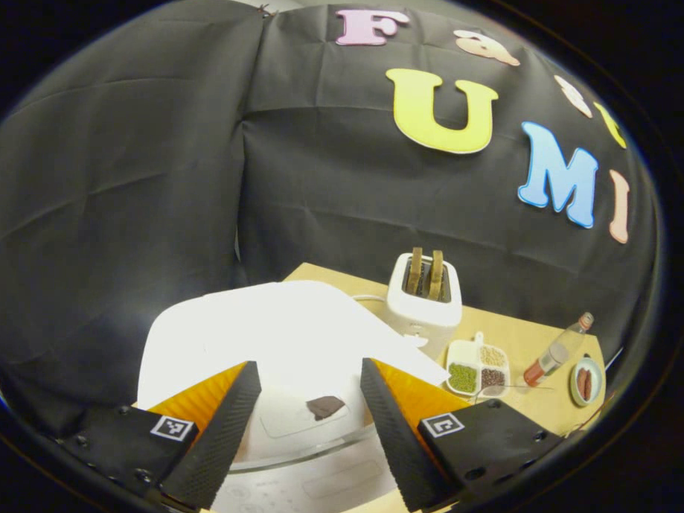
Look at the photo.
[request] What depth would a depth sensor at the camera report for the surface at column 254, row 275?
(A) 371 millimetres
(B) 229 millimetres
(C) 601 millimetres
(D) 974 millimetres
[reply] D
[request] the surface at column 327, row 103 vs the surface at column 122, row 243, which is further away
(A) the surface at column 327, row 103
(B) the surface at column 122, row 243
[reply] A
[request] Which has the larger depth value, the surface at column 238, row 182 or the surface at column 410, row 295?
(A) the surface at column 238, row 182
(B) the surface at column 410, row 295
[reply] A
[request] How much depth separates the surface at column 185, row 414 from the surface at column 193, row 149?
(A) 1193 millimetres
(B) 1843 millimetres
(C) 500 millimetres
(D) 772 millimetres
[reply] C
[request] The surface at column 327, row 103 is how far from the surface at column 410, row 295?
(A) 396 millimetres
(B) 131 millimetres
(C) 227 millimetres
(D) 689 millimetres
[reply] D
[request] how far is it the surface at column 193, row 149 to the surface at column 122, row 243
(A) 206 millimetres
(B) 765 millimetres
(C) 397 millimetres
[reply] C
